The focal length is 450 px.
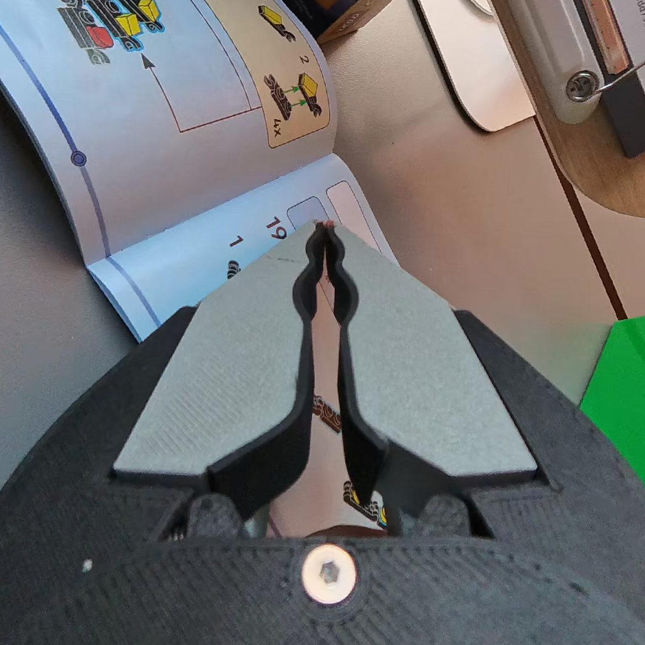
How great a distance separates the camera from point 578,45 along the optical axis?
0.510ft

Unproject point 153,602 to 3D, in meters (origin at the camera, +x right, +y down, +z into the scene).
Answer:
(-0.018, 0.029, 0.052)

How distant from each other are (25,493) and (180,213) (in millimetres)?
82

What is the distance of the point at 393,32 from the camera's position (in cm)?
21.0

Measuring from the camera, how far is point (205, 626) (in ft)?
0.165

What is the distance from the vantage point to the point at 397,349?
3.41 inches

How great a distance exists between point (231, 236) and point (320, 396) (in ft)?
0.197

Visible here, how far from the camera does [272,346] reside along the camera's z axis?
3.44 inches

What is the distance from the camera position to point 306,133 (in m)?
0.151

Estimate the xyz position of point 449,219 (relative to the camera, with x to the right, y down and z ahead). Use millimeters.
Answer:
(65, -54, 219)

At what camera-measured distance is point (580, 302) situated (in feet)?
1.004

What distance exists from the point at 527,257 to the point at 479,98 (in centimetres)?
10.0

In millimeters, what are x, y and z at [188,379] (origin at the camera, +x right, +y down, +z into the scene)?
(-23, 9, 81)

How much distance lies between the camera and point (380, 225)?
0.611ft

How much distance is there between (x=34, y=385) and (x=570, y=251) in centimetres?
32.3

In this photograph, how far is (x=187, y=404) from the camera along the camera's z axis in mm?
77
